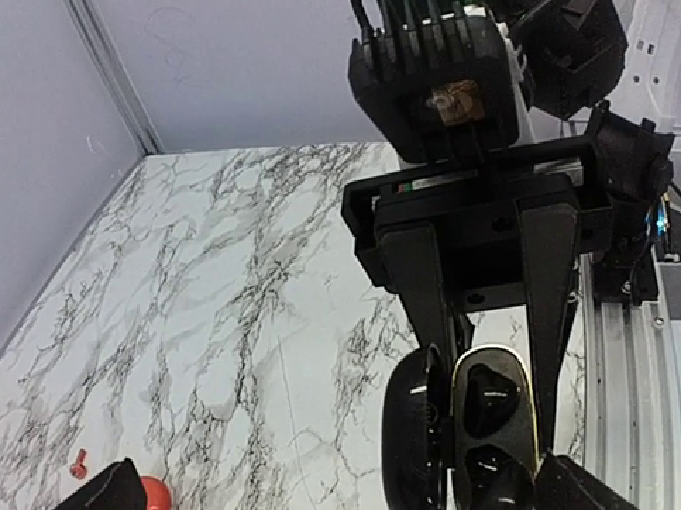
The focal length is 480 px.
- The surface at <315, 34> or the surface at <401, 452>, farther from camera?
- The surface at <315, 34>, by depth.
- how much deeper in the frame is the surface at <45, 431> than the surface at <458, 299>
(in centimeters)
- By about 27.3 cm.
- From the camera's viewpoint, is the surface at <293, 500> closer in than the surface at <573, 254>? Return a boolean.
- False
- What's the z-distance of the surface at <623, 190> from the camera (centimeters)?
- About 37.2 cm.
